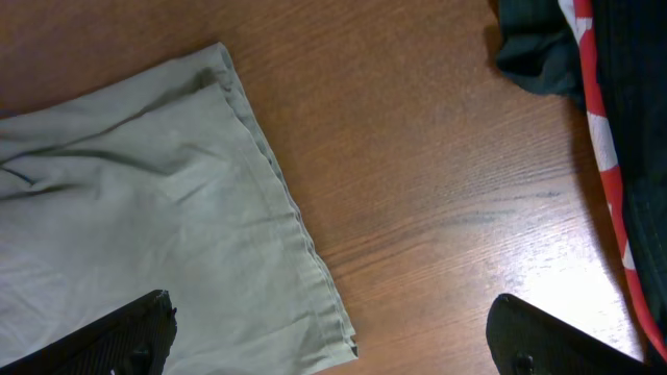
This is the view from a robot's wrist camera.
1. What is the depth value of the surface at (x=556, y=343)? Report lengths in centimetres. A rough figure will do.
7 cm
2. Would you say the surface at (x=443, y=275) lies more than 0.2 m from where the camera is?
Yep
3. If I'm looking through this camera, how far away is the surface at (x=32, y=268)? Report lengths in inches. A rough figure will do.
12 in
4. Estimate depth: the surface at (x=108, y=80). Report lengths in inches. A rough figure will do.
10 in
